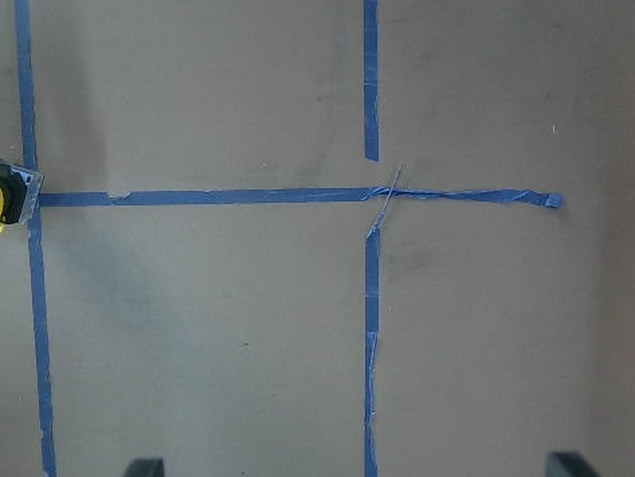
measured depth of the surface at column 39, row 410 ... 0.459 meters
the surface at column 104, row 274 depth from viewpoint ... 0.448 meters
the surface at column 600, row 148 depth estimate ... 0.442 meters
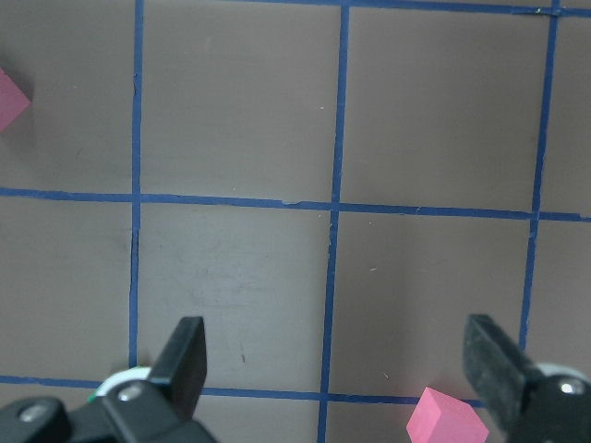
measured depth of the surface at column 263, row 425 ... 0.537 meters
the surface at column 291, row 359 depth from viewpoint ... 0.530 meters
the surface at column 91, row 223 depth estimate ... 0.518 meters
